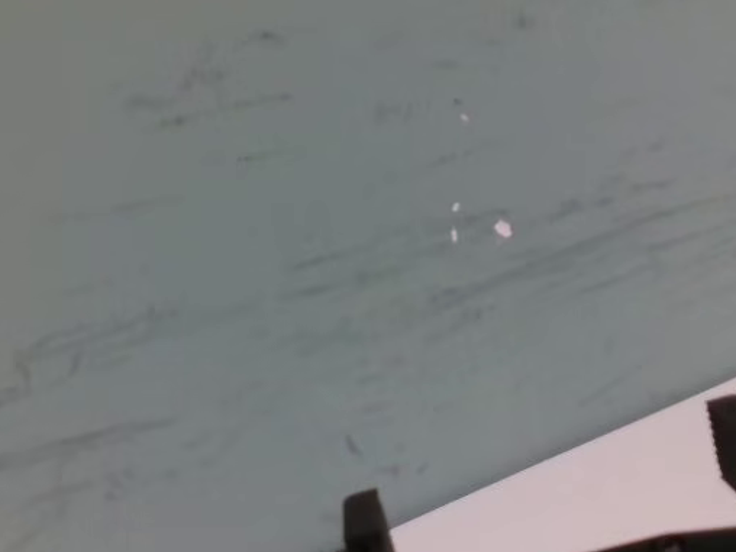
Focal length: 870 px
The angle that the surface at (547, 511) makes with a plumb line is 90 degrees.
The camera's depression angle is 13 degrees.
